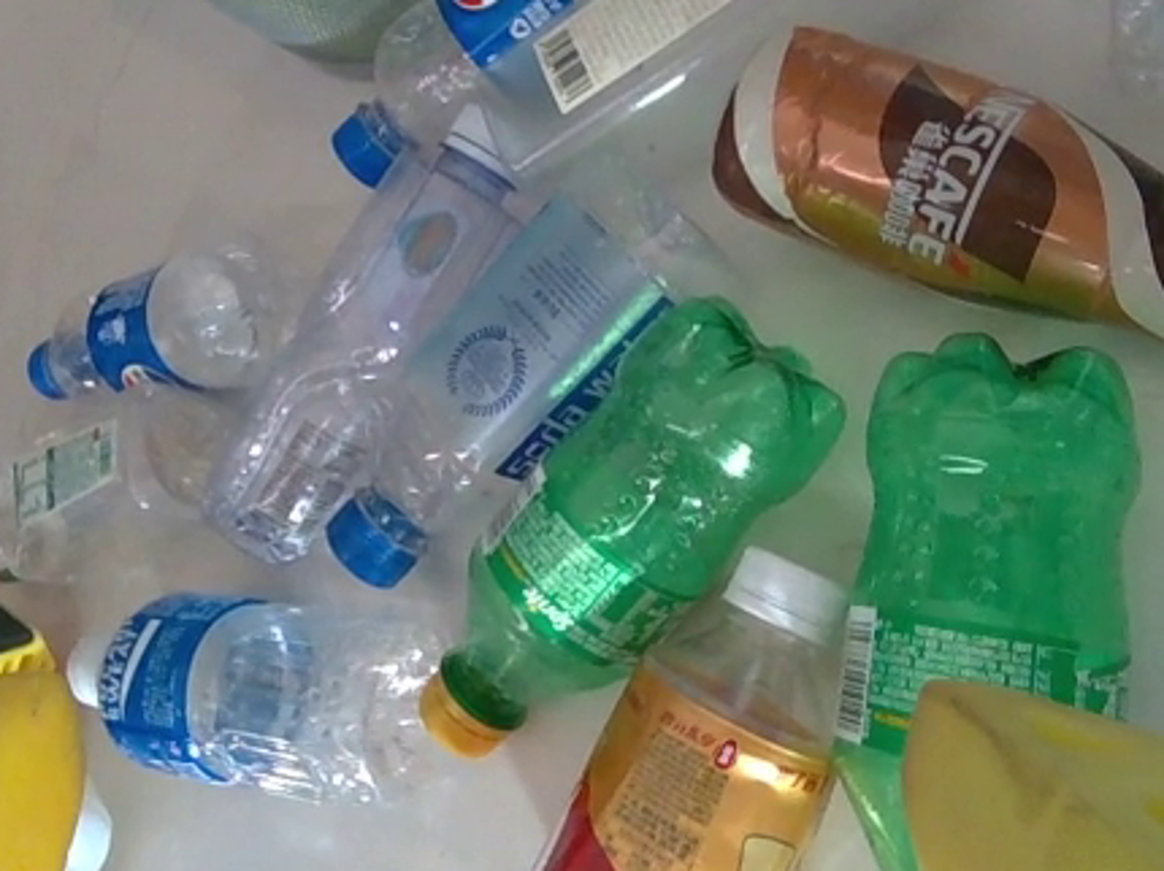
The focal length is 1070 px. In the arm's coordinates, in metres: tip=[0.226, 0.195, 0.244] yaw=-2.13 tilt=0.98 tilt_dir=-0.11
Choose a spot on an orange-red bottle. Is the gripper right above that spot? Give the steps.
Orange-red bottle: at (688, 815)
Spot straight below the gripper: (976, 754)
Offset right in the image ≈ -0.058 m
Offset up in the image ≈ -0.014 m
Image right, in the arm's axes = (cos(yaw), sin(yaw)) = (cos(-2.13), sin(-2.13)) = (-0.531, -0.848)
Image up, in the arm's axes = (-sin(yaw), cos(yaw)) = (0.848, -0.531)
Move = offset right × image right + offset up × image up = -0.058 × (-0.531, -0.848) + (-0.014) × (0.848, -0.531) = (0.019, 0.057) m
Target = tip + move = (0.226, 0.195) + (0.019, 0.057) = (0.245, 0.252) m
Distance to move = √(0.019² + 0.057²) = 0.060 m
Lined up (within 0.02 m)? 0.060 ≥ 0.02, so no
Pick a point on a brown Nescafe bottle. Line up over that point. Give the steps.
Brown Nescafe bottle: at (970, 201)
Spot straight below the gripper: (976, 754)
Offset right in the image ≈ 0.028 m
Offset up in the image ≈ 0.129 m
Image right, in the arm's axes = (cos(yaw), sin(yaw)) = (cos(-2.13), sin(-2.13)) = (-0.531, -0.848)
Image up, in the arm's axes = (-sin(yaw), cos(yaw)) = (0.848, -0.531)
Move = offset right × image right + offset up × image up = 0.028 × (-0.531, -0.848) + 0.129 × (0.848, -0.531) = (0.095, -0.092) m
Target = tip + move = (0.226, 0.195) + (0.095, -0.092) = (0.321, 0.103) m
Distance to move = √(0.095² + (-0.092)²) = 0.132 m
Lined up before moving (within 0.02 m)? 0.132 ≥ 0.02, so no
